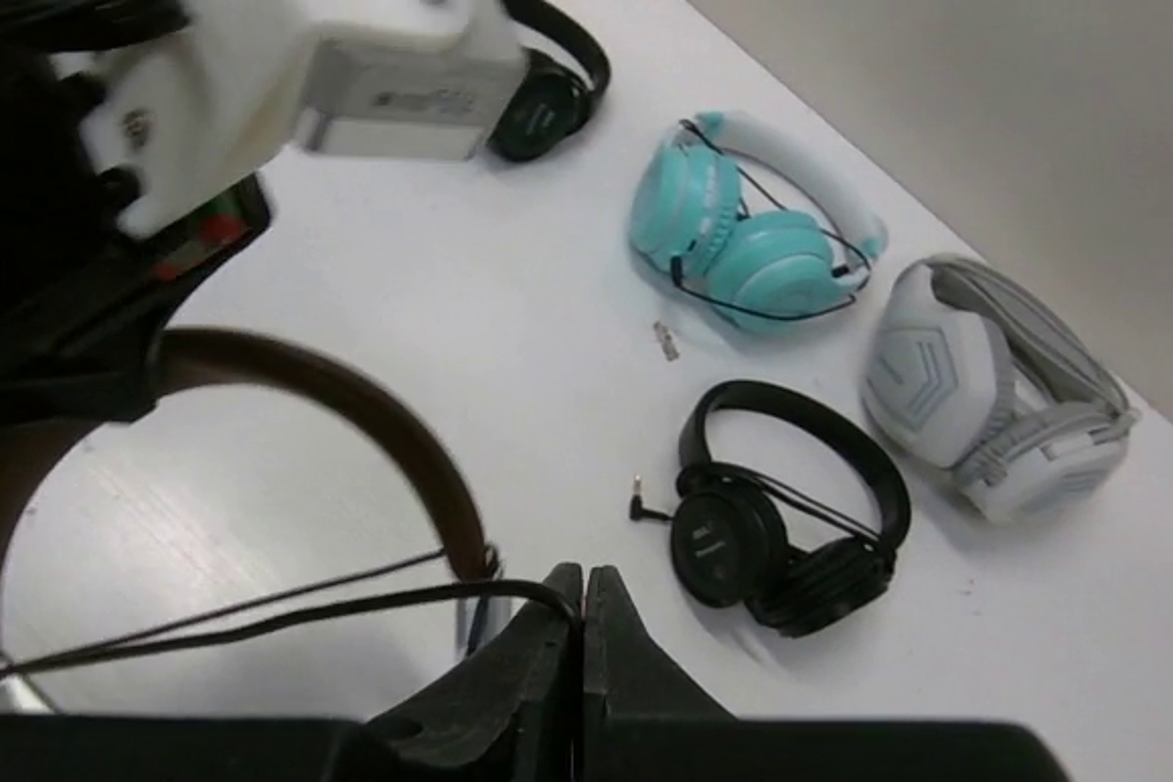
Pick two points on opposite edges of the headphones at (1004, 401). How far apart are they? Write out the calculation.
Actual size ≈ 17.6 cm
Edge pixels: (888, 304), (1101, 482)
Apparent size = √((1101 − 888)² + (482 − 304)²) = 278 px
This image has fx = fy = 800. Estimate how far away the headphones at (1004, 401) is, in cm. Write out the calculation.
Depth = focal length × actual size / apparent size = 800 × 17.6 / 278 = 50.6 cm
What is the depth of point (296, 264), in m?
0.471
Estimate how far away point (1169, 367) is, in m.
0.641
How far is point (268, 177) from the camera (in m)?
0.490
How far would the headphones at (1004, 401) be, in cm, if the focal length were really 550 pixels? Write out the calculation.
Depth = focal length × actual size / apparent size = 550 × 17.6 / 278 = 34.8 cm
